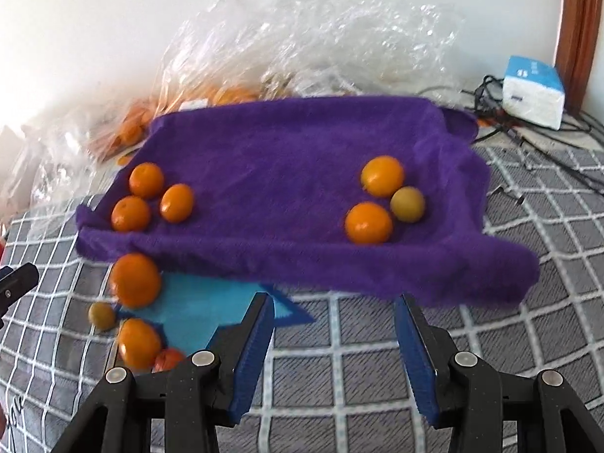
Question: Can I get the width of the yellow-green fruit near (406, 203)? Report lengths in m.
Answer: 0.027

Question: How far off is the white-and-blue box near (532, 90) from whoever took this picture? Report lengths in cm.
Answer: 30.4

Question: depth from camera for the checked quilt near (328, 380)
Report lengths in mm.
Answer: 162

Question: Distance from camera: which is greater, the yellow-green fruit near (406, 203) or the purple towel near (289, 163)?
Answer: purple towel

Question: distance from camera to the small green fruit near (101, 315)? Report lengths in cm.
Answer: 18.0

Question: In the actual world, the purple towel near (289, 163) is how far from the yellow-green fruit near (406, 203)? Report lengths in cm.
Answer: 13.1

